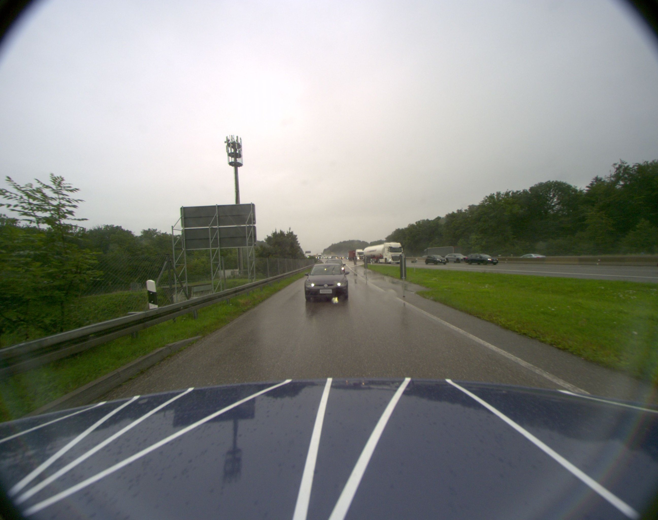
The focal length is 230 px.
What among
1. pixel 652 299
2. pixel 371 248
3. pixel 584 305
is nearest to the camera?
pixel 584 305

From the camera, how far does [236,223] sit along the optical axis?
1377 cm

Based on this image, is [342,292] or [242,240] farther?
[242,240]

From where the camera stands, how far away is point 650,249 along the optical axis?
51.5m

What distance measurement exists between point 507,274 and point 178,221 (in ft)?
67.2

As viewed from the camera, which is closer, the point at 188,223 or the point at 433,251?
the point at 188,223

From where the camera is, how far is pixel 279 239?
36.2m

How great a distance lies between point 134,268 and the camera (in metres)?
4.82

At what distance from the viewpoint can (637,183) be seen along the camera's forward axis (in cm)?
6658

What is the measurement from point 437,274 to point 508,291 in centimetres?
810

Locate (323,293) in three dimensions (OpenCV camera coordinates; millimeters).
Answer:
(-253, 1158, 8548)

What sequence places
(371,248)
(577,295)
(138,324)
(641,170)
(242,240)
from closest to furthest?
1. (138,324)
2. (577,295)
3. (242,240)
4. (371,248)
5. (641,170)

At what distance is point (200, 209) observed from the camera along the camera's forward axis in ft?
45.4

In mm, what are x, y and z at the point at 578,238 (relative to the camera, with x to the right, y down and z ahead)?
(79744, -7803, 74159)

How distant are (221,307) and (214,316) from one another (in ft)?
4.26

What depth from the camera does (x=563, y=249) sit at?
70.3m

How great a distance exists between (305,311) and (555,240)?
98292mm

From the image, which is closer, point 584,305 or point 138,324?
point 138,324

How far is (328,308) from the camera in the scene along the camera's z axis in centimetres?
834

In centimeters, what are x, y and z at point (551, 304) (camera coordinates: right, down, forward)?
(687, 129, 718)

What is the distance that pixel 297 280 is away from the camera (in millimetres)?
19393

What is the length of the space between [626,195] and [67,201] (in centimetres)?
11154

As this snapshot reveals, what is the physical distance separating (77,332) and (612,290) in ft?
51.9
